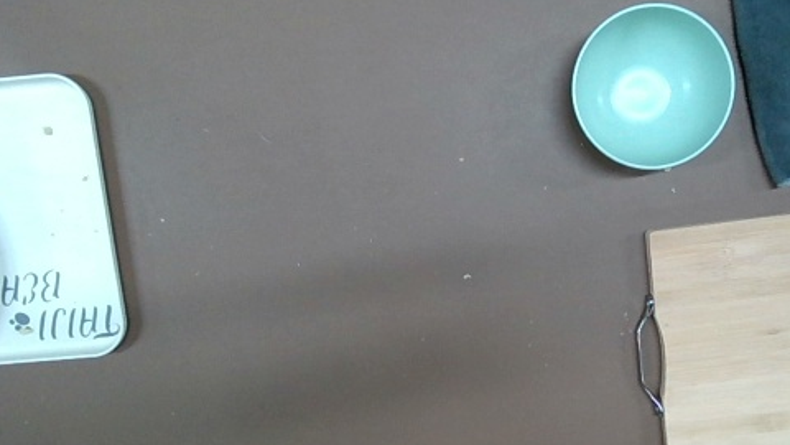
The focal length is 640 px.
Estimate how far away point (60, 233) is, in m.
0.593
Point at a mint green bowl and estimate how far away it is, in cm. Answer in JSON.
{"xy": [654, 83], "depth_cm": 56.1}
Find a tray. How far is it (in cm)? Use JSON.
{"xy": [38, 261], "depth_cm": 59.7}
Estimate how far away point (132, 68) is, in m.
0.577
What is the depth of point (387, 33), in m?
0.569
